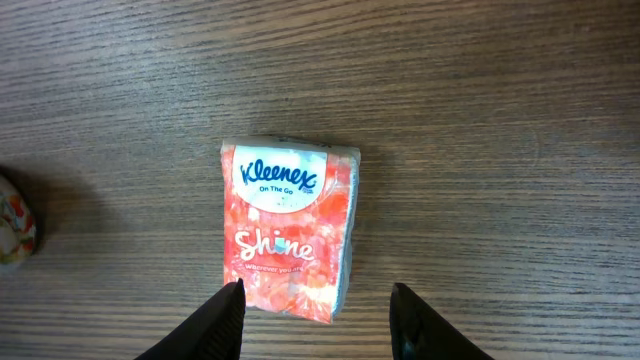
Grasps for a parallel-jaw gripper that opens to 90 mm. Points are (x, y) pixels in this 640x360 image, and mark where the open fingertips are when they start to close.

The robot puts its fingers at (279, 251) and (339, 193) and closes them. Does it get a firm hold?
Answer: No

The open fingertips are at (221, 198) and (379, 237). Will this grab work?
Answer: Yes

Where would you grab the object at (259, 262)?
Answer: [[219, 210], [378, 230]]

